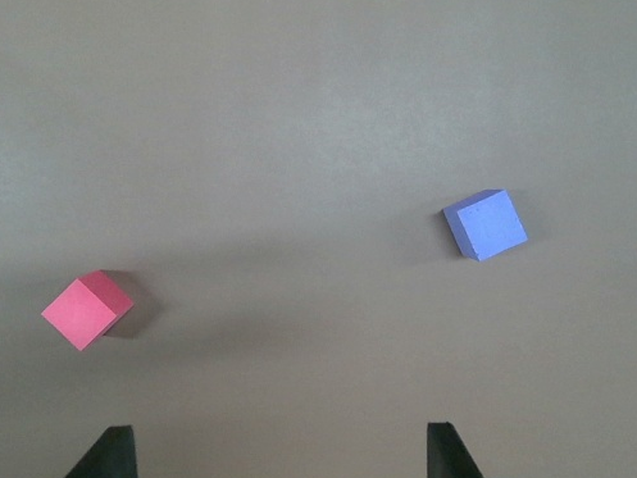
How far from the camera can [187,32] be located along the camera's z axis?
55.9 cm

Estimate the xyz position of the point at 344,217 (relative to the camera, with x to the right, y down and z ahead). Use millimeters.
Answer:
(30, -25, 587)

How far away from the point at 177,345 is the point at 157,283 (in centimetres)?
8.0

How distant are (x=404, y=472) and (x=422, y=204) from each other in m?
0.343

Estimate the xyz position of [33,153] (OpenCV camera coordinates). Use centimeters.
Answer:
(-33.0, -9.9, 57.2)

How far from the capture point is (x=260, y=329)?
0.603 metres

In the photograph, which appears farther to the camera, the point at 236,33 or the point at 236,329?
the point at 236,329

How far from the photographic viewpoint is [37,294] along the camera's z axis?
1.946 ft

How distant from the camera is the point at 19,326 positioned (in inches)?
23.52

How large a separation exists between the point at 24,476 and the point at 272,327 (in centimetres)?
37.6

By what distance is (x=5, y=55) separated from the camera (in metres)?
0.559

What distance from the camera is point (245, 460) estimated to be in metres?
0.622

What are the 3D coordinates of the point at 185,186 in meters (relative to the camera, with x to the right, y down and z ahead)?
(-0.156, -0.061, 0.580)

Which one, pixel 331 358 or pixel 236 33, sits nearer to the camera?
pixel 236 33

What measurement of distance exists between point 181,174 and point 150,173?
36mm

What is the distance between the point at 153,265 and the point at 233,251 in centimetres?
9.9

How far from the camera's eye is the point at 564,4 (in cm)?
56.2

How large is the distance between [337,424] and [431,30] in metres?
0.484

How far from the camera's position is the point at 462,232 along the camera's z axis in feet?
1.791

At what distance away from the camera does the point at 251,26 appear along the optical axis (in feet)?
1.836

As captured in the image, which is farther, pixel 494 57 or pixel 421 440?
pixel 421 440
